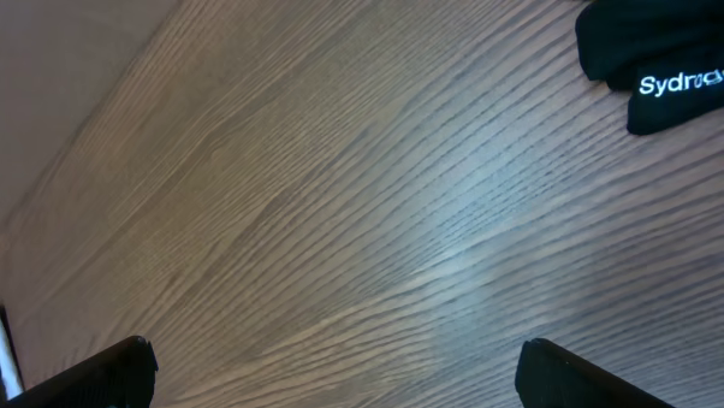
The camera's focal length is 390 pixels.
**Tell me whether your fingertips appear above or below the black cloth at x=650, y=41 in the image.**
below

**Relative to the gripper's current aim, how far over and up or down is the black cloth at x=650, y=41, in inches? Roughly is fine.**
right by 7; up by 3

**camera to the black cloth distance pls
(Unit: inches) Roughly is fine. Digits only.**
8

